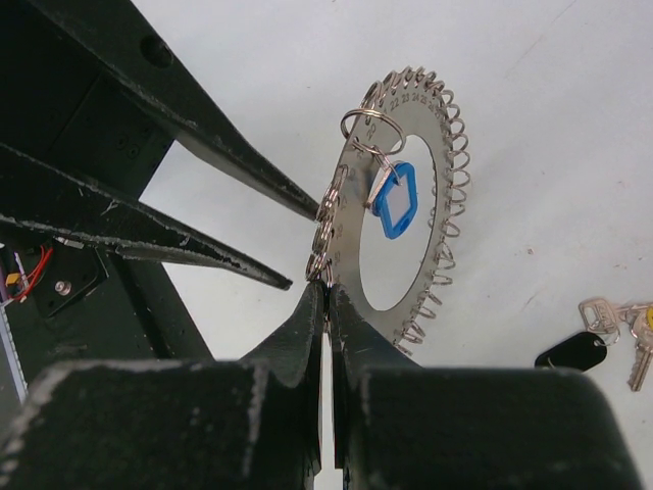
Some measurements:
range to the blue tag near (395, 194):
17.2 centimetres
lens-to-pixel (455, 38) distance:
37.6 centimetres
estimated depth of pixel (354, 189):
14.9 centimetres
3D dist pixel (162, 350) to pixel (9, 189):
26.9 centimetres
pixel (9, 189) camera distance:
10.3 centimetres
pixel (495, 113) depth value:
34.0 centimetres
